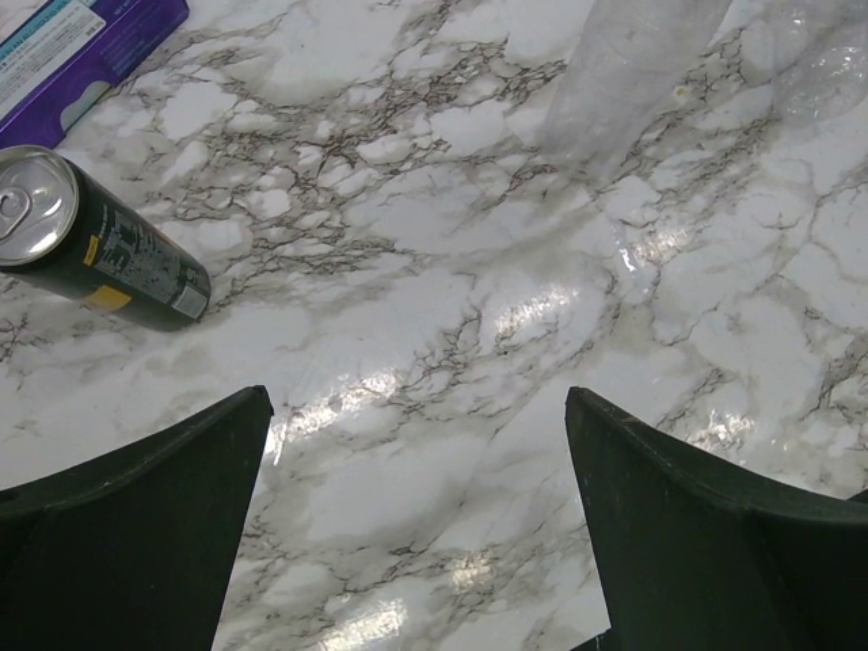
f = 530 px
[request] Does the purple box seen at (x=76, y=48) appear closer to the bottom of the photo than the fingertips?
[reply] no
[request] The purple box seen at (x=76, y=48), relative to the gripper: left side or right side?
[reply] left
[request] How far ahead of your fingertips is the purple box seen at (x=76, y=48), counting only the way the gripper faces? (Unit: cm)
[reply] 29.6 cm
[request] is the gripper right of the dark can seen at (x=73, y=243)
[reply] yes
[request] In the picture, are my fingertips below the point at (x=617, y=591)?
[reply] no
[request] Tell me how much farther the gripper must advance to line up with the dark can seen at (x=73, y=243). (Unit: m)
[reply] 0.095 m
